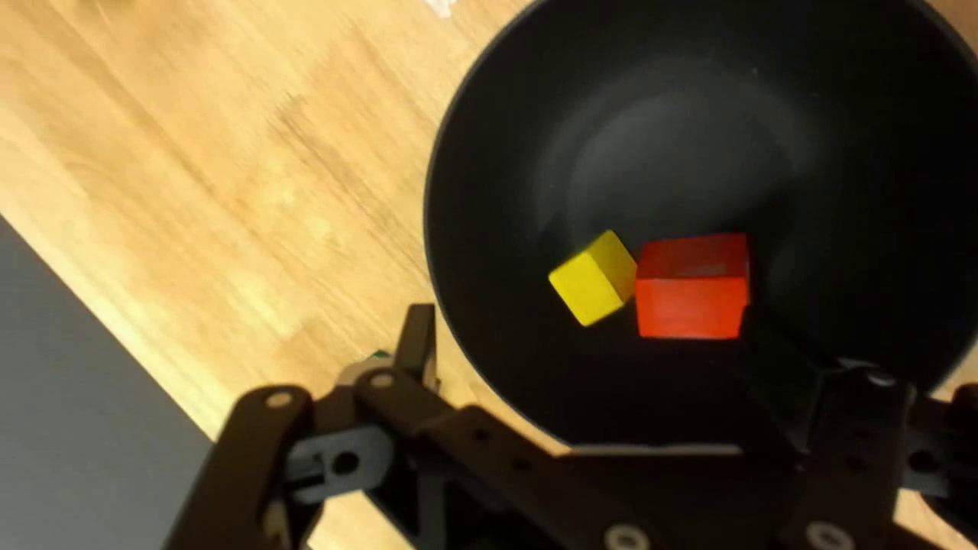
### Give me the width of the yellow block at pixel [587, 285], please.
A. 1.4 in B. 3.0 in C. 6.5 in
A.

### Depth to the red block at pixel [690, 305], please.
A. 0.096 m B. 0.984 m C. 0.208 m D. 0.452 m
C.

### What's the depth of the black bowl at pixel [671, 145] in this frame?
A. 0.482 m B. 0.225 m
B.

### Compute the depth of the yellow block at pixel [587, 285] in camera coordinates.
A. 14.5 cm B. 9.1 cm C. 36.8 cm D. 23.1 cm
D.

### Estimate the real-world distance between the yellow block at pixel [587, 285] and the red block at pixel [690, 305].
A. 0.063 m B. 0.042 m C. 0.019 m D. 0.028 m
B.

